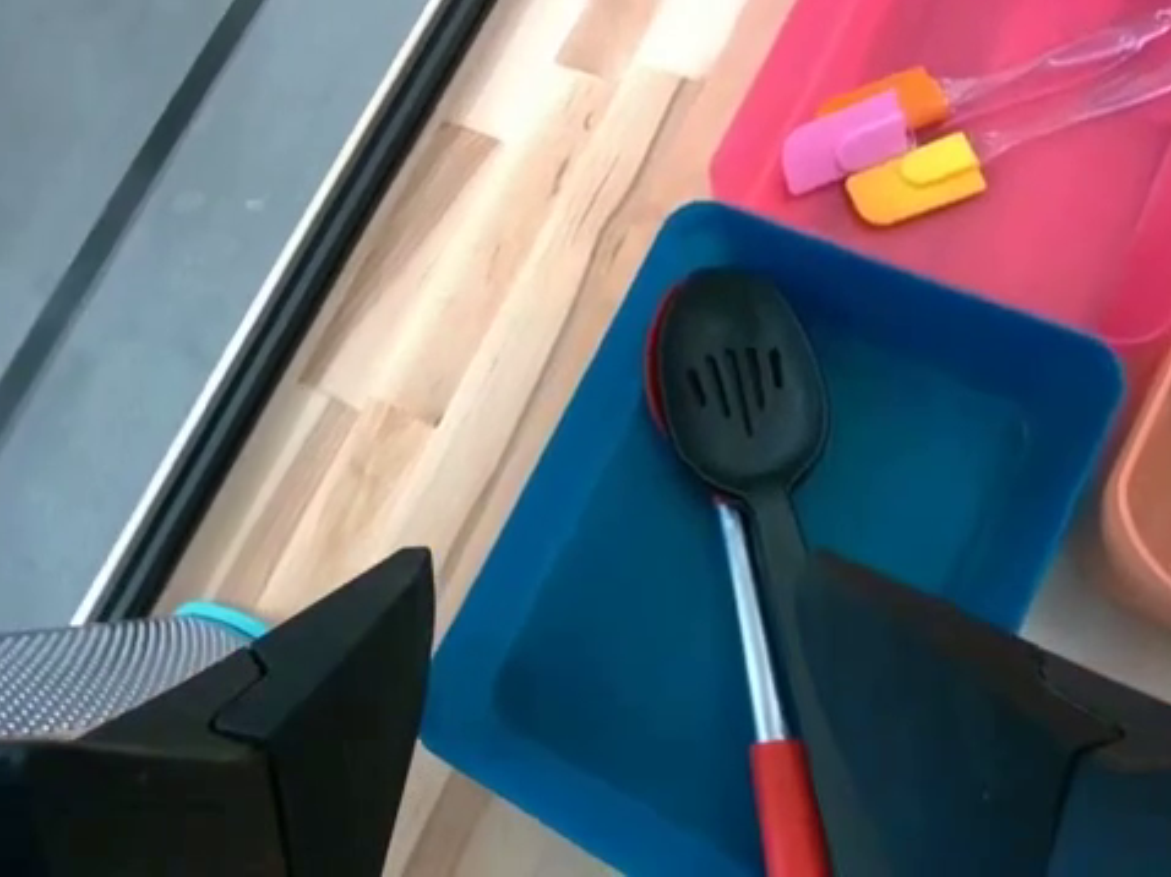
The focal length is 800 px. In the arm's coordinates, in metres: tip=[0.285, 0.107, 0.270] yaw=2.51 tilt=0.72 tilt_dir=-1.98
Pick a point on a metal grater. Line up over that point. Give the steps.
Metal grater: pixel (45, 682)
Where the gripper would land: (685, 686)
Error right in the image ≈ -0.214 m
Error up in the image ≈ -0.003 m
Image right, in the arm's axes = (cos(yaw), sin(yaw)) = (cos(2.51), sin(2.51)) = (-0.807, 0.590)
Image up, in the arm's axes = (-sin(yaw), cos(yaw)) = (-0.590, -0.807)
Move = error right × image right + error up × image up = -0.214 × (-0.807, 0.590) + (-0.003) × (-0.590, -0.807) = (0.174, -0.124) m
Target = tip + move = (0.285, 0.107) + (0.174, -0.124) = (0.459, -0.017) m
Length of the move = √(0.174² + (-0.124)²) = 0.214 m
Lined up already (within 0.02 m)? 0.214 ≥ 0.02, so no
